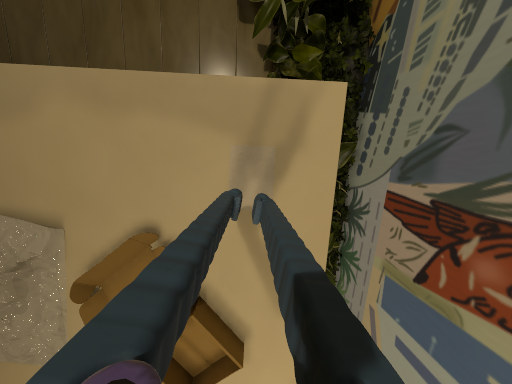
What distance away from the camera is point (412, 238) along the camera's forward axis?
1.720 feet

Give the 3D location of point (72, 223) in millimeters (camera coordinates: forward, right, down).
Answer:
(373, -380, 65)

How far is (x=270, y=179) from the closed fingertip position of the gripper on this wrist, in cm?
9.0

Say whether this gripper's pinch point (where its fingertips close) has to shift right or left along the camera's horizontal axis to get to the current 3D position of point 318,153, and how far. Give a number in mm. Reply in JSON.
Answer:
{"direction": "right", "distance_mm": 139}

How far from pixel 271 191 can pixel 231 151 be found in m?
0.113

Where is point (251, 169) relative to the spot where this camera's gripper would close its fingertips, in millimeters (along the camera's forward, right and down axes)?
(58, 6, -68)

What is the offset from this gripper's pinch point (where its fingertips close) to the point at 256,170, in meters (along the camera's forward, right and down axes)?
(0.059, 0.016, -0.066)

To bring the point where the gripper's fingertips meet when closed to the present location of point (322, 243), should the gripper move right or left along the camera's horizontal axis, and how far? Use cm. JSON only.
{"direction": "right", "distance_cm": 15.9}

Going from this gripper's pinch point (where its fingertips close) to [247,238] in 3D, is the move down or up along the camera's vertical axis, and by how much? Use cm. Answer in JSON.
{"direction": "down", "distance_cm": 7.7}

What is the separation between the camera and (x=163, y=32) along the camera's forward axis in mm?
972

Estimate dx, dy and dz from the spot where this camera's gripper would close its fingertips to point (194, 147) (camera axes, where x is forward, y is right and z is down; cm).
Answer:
(5.0, -10.5, -11.0)

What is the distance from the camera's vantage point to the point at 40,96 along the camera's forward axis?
13.04 inches

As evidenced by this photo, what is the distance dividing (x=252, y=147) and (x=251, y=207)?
0.397ft

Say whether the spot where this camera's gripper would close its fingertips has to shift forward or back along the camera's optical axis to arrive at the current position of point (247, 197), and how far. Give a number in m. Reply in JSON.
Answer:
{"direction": "forward", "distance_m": 0.068}

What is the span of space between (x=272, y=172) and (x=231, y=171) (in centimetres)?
8.2

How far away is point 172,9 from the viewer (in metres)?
0.954

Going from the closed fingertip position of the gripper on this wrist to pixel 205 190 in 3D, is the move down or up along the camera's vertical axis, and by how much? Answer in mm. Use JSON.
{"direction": "up", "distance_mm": 26}

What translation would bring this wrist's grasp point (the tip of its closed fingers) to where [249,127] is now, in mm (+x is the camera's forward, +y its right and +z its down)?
(46, 2, -147)

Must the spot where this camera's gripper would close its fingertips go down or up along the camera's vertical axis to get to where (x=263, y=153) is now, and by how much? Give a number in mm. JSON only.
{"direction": "up", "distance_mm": 99}

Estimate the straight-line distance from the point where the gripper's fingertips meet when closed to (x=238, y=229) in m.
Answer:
0.101
